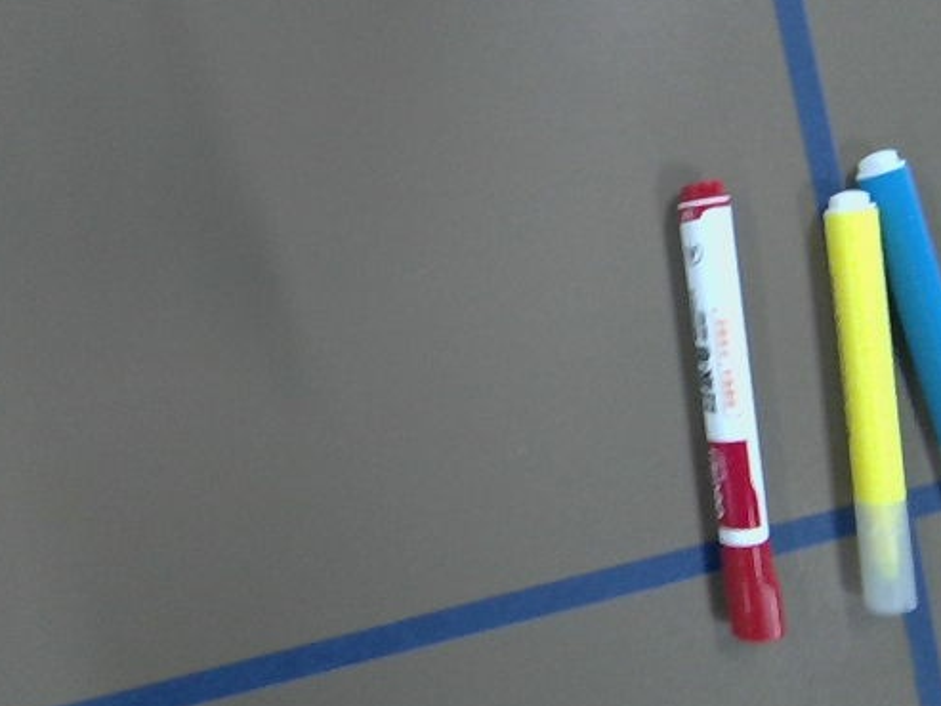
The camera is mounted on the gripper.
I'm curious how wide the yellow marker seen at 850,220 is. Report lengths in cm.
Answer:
1.5 centimeters
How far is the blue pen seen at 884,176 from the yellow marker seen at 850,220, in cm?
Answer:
1.8 centimeters
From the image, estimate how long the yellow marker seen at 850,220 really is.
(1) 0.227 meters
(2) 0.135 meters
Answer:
(2)
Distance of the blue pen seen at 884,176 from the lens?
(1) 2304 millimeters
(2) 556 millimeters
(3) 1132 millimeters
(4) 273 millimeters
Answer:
(4)
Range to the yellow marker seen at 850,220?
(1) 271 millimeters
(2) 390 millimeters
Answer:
(1)
